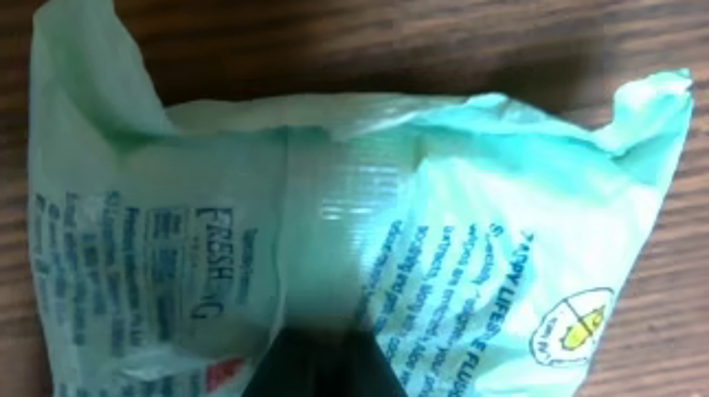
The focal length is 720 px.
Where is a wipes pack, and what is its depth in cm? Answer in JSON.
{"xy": [433, 220], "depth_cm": 8.6}
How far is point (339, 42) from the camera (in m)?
0.10
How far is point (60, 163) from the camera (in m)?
0.08
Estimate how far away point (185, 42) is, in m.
0.09
